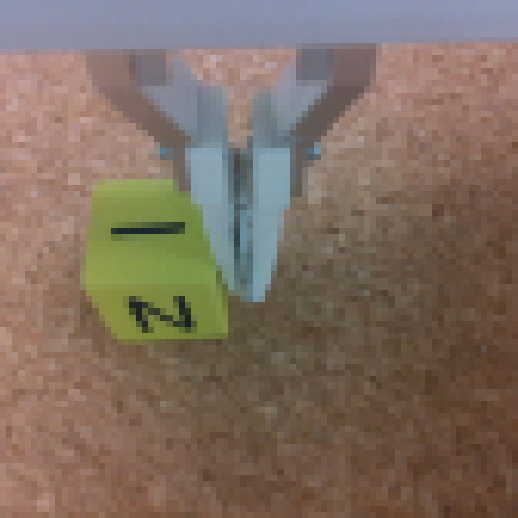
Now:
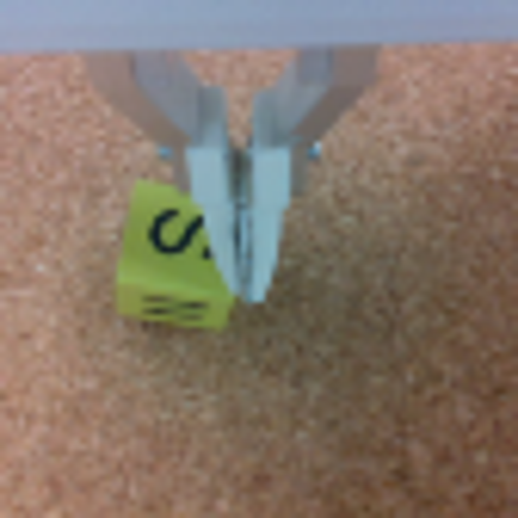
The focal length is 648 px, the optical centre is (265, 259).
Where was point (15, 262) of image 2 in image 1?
out of view
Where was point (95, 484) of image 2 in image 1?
out of view
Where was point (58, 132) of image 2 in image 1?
out of view
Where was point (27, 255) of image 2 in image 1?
out of view
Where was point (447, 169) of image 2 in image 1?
[28, 174]
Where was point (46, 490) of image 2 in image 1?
out of view
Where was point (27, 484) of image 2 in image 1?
out of view
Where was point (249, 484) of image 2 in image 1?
out of view
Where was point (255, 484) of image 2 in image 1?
out of view
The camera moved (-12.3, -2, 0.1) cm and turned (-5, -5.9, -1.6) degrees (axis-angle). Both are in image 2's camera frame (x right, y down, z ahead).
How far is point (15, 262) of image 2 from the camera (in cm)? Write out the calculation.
Same point in image 1: out of view, so can't triangulate
Depth by eye ≈ 23.6 cm
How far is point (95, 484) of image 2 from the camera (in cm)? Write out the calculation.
Same point in image 1: out of view, so can't triangulate
Depth by eye ≈ 20.2 cm
